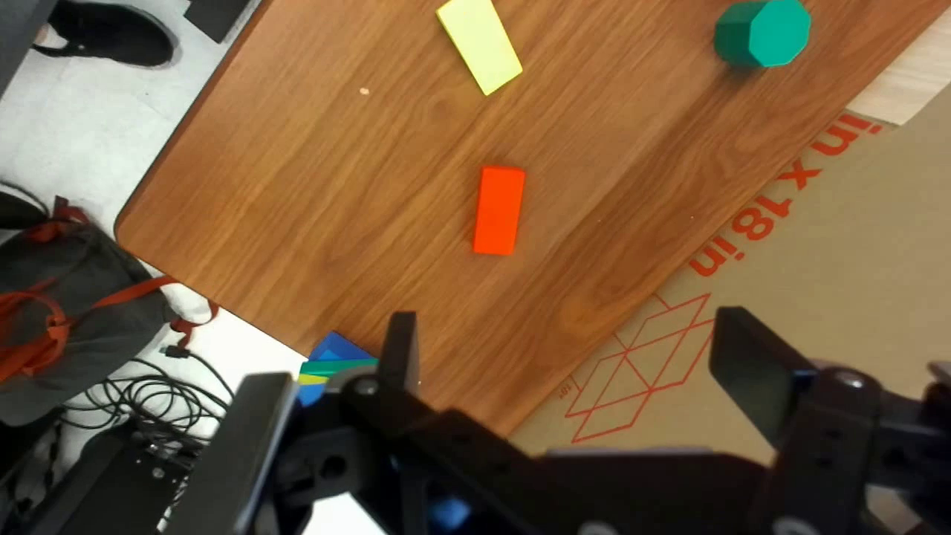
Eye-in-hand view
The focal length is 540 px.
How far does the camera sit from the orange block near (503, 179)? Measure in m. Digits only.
0.373
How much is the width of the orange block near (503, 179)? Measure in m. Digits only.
0.029
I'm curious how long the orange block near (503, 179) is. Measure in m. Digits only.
0.063
